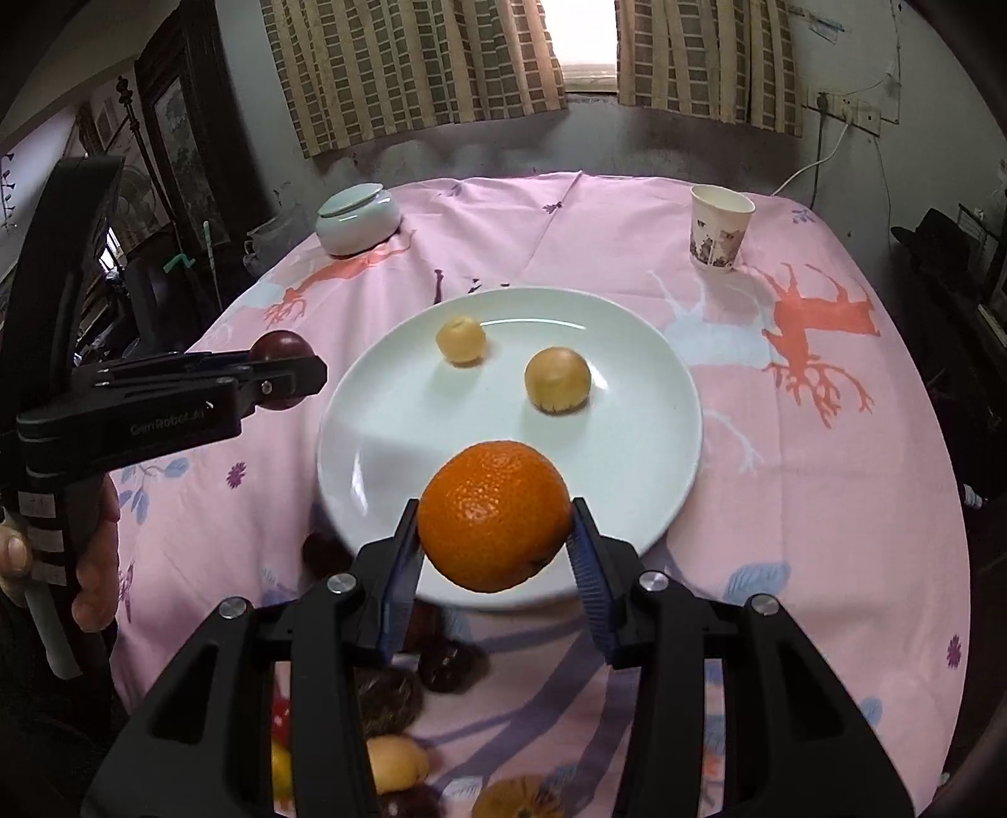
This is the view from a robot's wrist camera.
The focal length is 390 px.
Prompt: Viewing this photo upside down, on which side of the small yellow fruit @ x=459, y=339 does the paper cup appear: right or left?
Response: left

Prompt: Is it wrong to say that the small yellow fruit @ x=459, y=339 sits right of the paper cup from the camera's point of view?
Response: yes

Prompt: A robot must accept the correct claim about distance to the camera. Which does it accept: the small yellow fruit @ x=459, y=339 is nearer or the dimpled orange @ x=495, y=518 is nearer?
Response: the dimpled orange is nearer

Prompt: Rejecting the object shown higher in the frame, which of the paper cup or the small yellow fruit @ x=459, y=339 would be chosen?
Response: the small yellow fruit

